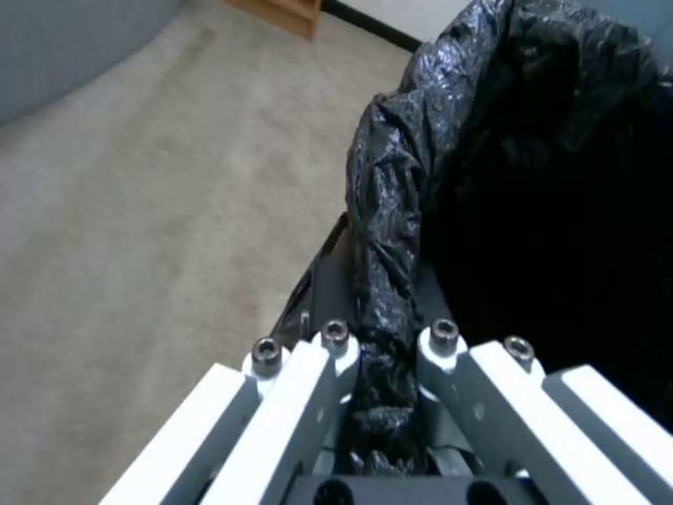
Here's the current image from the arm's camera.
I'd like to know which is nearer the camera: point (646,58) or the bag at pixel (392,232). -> The bag at pixel (392,232)
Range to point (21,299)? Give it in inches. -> 17.1 in
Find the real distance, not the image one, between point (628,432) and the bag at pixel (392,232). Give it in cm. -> 6.3 cm
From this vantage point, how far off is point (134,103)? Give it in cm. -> 71.9 cm
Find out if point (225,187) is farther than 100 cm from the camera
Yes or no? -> No
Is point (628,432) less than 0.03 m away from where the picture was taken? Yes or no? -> No
